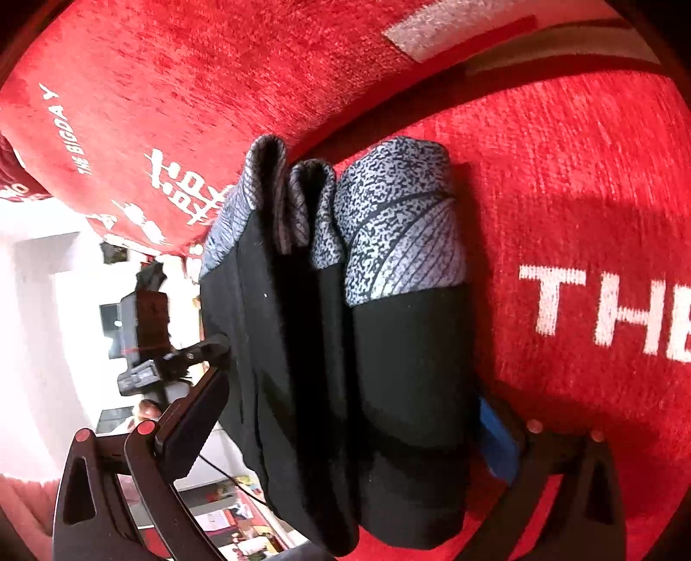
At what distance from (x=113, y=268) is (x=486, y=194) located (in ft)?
14.368

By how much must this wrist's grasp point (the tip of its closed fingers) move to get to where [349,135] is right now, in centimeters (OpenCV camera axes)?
(0.4, -13.6, 1.7)

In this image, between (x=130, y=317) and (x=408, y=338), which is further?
(x=130, y=317)

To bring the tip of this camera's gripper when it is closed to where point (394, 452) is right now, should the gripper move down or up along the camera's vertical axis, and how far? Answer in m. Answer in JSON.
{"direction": "down", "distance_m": 0.023}

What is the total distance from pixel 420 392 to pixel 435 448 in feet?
0.076

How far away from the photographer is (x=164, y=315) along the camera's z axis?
0.789 ft

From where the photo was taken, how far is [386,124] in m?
0.123

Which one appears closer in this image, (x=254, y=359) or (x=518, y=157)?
(x=518, y=157)

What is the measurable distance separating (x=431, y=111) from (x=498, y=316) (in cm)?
10.0

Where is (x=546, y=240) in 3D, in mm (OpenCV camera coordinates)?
(75, -19, 74)

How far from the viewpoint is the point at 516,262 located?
85 millimetres

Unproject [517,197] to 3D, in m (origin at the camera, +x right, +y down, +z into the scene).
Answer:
(0.068, -0.037, 0.081)

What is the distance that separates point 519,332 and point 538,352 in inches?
0.46

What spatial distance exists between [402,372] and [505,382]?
50mm

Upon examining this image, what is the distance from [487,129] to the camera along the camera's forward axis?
0.275 feet

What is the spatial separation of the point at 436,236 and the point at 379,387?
0.180 ft

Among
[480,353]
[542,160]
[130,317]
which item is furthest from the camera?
[130,317]

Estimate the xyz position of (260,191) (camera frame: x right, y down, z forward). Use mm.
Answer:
(-34, -42, 102)

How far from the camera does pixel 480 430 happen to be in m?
0.081

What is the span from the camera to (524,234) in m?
0.081

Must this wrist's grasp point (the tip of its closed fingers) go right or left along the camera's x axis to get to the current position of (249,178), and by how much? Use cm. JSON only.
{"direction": "left", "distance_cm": 3.9}

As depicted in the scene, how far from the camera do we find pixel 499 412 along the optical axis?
2.89 inches

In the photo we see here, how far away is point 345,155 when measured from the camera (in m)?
0.150

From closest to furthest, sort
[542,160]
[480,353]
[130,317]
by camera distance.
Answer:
1. [542,160]
2. [480,353]
3. [130,317]

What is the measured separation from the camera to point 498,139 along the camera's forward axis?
0.267 feet

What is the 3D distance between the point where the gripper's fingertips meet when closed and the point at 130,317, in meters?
0.229
